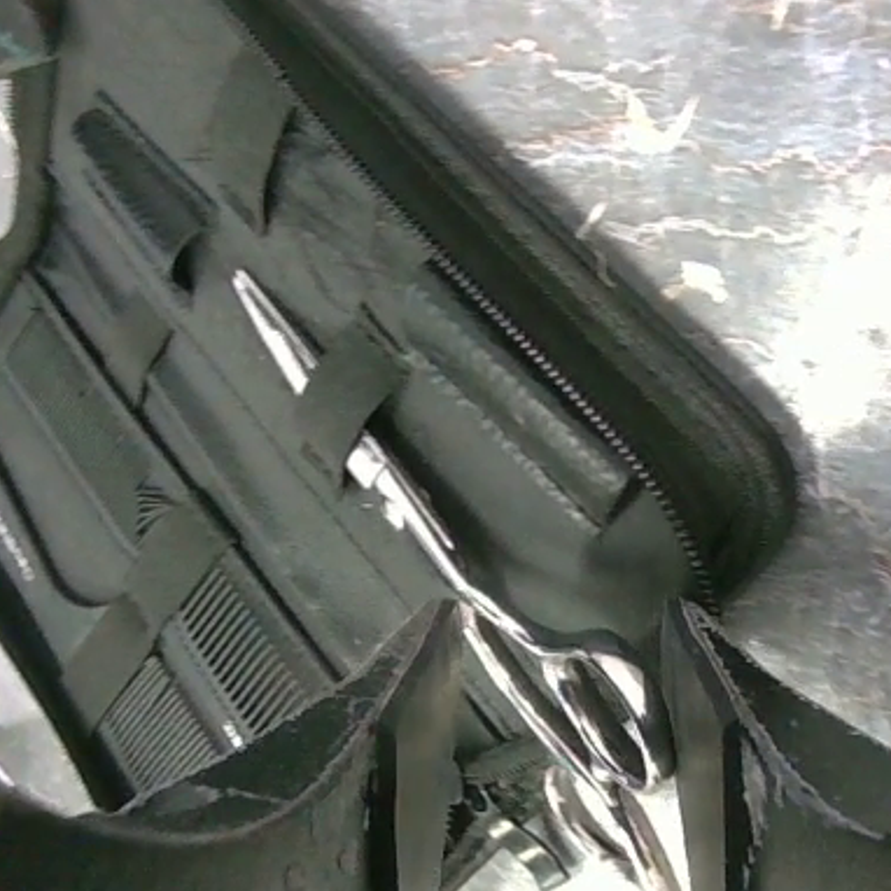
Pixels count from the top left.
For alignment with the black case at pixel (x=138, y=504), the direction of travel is left.
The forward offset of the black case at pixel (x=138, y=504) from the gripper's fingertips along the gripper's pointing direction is 7.6 cm.
